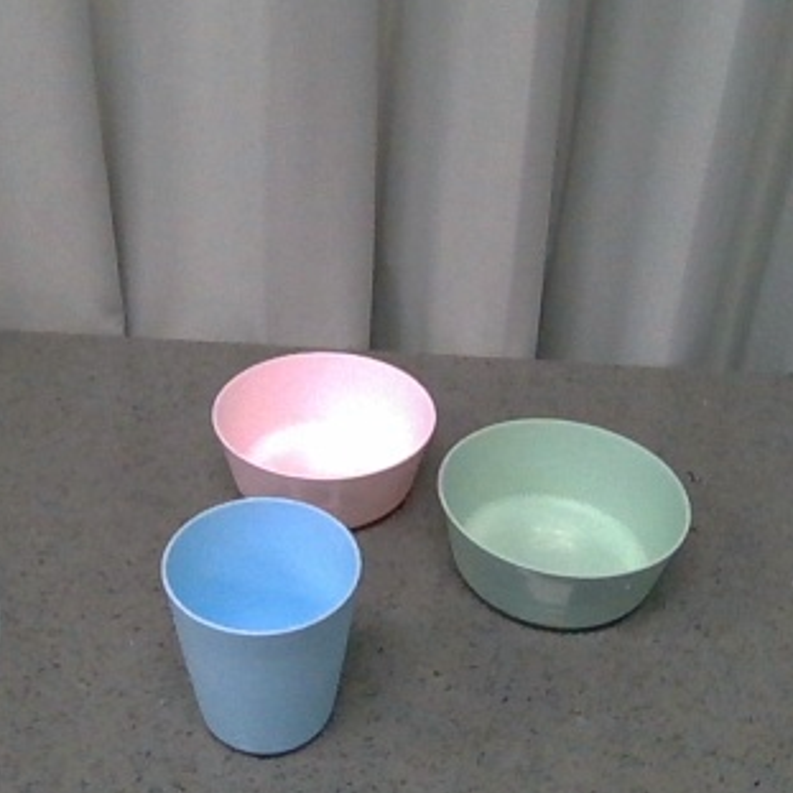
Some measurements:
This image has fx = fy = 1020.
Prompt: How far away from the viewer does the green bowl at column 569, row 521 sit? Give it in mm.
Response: around 532 mm

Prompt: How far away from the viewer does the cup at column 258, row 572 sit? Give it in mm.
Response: around 437 mm

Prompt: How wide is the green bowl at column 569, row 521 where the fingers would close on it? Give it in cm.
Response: around 12 cm

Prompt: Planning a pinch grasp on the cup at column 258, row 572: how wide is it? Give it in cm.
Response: around 7 cm

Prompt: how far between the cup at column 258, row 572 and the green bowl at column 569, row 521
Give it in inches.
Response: around 7 in

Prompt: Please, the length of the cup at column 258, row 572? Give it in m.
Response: around 0.10 m

